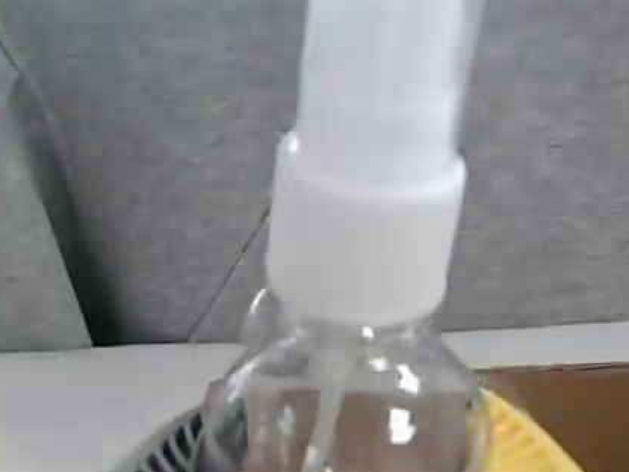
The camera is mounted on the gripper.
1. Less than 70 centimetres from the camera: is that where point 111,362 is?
Yes.
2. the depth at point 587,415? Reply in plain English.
Its depth is about 19.2 centimetres.
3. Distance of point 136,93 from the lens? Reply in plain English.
I'd say 26.4 centimetres.
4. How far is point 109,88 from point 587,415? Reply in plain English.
They're about 20.2 centimetres apart.
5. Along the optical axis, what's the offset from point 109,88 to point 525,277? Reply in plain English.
About 4.0 centimetres.
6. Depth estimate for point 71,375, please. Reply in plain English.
Roughly 28.6 centimetres.
